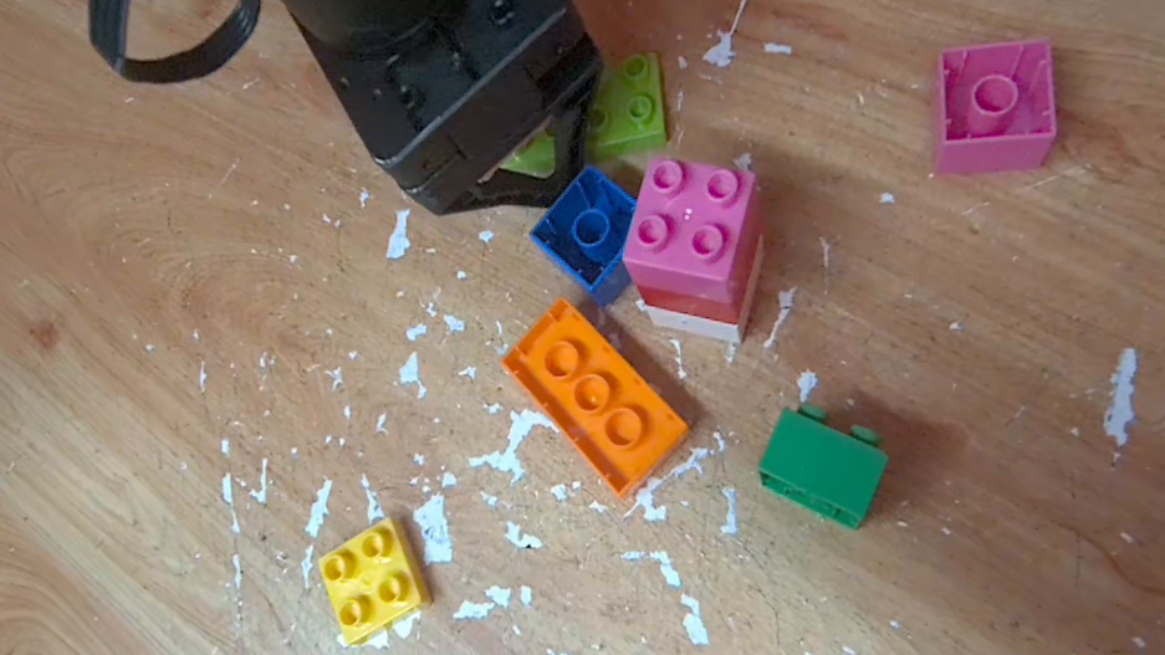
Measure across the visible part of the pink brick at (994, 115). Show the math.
Actual size ~ 3.7 cm
Opposite edges: (989, 45), (998, 169)
Size in the image = sqrt((998 - 989)**2 + (169 - 45)**2) = 124 px
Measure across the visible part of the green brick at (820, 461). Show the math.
Actual size ~ 3.2 cm
Opposite edges: (770, 439), (877, 486)
Size in the image = sqrt((877 - 770)**2 + (486 - 439)**2) = 117 px
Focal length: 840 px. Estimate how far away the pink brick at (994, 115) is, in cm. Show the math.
Depth = focal length * actual size / size in the image = 840 * 3.7 / 124 = 25.1 cm
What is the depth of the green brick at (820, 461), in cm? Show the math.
Depth = focal length * actual size / size in the image = 840 * 3.2 / 117 = 23.0 cm
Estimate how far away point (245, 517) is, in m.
0.326
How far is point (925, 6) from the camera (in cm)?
29.7
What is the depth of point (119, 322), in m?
0.366
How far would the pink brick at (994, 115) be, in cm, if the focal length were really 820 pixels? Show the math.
Depth = focal length * actual size / size in the image = 820 * 3.7 / 124 = 24.5 cm
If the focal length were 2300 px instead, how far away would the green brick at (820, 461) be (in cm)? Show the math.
Depth = focal length * actual size / size in the image = 2300 * 3.2 / 117 = 62.9 cm
